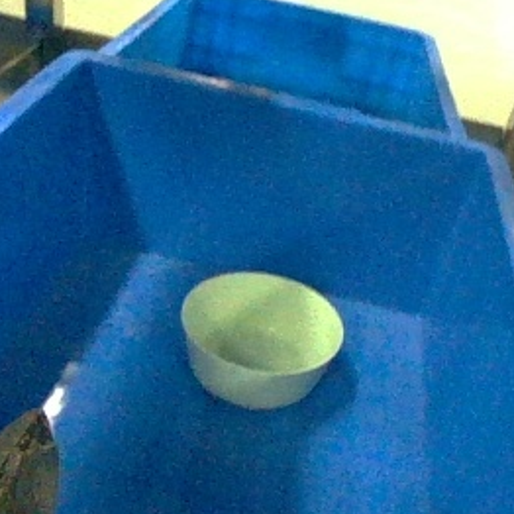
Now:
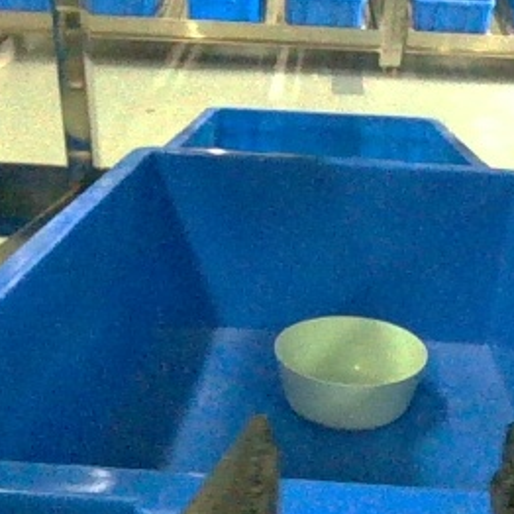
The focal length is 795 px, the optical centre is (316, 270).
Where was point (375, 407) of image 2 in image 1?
[275, 391]
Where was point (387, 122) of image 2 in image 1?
[381, 30]
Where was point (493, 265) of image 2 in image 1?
[440, 240]
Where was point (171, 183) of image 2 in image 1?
[104, 98]
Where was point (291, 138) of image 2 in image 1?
[271, 31]
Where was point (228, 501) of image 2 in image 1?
on the gripper
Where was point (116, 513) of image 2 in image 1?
out of view
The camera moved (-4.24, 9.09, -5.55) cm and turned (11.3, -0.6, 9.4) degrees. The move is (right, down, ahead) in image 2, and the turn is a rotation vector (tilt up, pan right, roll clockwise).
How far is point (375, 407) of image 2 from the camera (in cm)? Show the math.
In image 1: (275, 391)
Lens distortion: small
Corrected for the turn = (275, 391) rotated by (-11.3, 0.6, -9.4) degrees = (316, 563)
Shift in y = 563 - 407 = 156 px
Pixels from centre = 563 - 270 = 293 px
Depth = (focal length × move down - pixels from centre × move ahead) / shift = (795 × 9.09 - 293 × (-5.55)) / 156 = (7226.55 - (-1626.15)) / 156 = 8852.7 / 156 = 56.7 cm
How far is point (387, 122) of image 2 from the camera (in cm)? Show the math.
In image 1: (381, 30)
Lens distortion: small
Corrected for the turn = (381, 30) rotated by (-11.3, 0.6, -9.4) degrees = (361, 185)
Shift in y = 185 - 122 = 63 px
Pixels from centre = 185 - 270 = -85 px
Depth = (focal length × move down - pixels from centre × move ahead) / shift = (795 × 9.09 - (-85) × (-5.55)) / 63 = (7226.55 - 471.75) / 63 = 6754.8 / 63 = 107.2 cm
